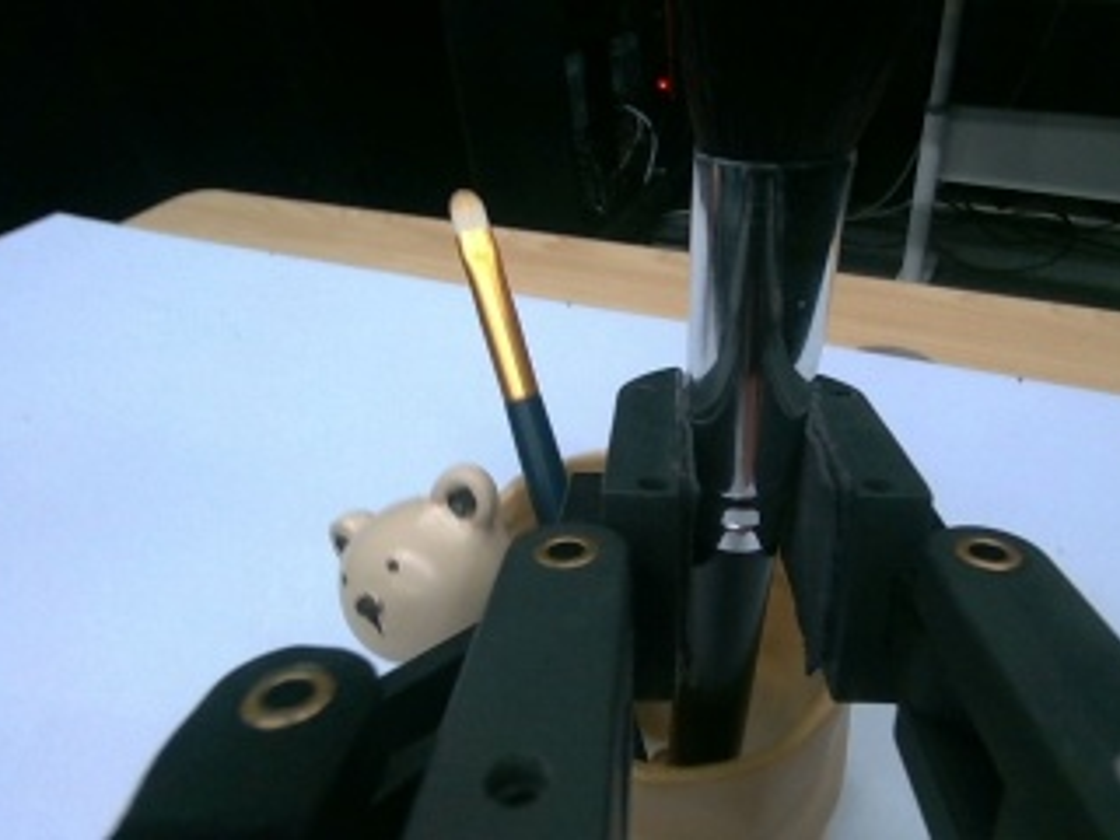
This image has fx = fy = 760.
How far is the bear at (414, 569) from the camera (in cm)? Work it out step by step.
Real span ≈ 2.5 cm
Edge pixels: (342, 601), (506, 530)
Span in the image = √((506 − 342)² + (601 − 530)²) = 179 px
Distance = focal length × real span / span in the image = 760 × 2.5 / 179 = 10.6 cm
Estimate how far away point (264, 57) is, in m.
1.255
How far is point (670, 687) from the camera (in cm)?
8.4
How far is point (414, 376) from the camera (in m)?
0.328
